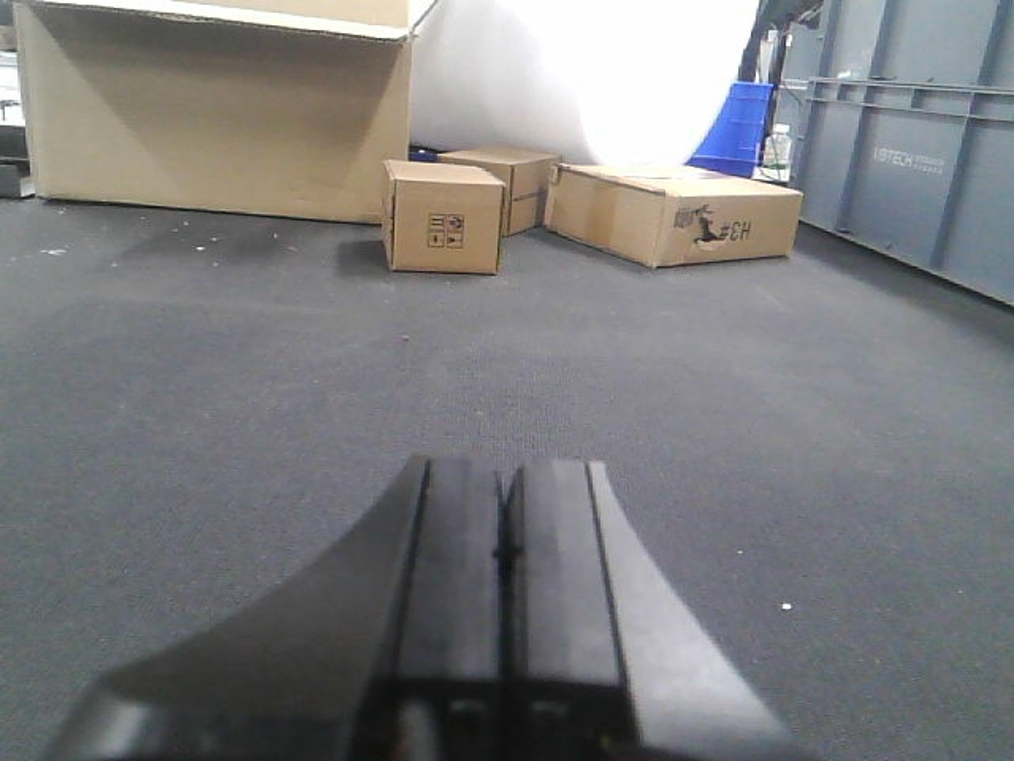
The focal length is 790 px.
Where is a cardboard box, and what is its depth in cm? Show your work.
Location: (685, 214)
Edges: (547, 215), (797, 218)
Apparent size = sqrt((797 - 547)^2 + (218 - 215)^2) = 250 px
True size: about 31.5 cm
Distance = focal length * true size / apparent size = 790 * 31.5 / 250 = 99.5 cm
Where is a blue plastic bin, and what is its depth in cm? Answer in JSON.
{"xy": [731, 149], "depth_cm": 149.3}
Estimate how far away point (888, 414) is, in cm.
55.9
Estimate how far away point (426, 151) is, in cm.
121.9
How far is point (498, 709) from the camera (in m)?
0.07
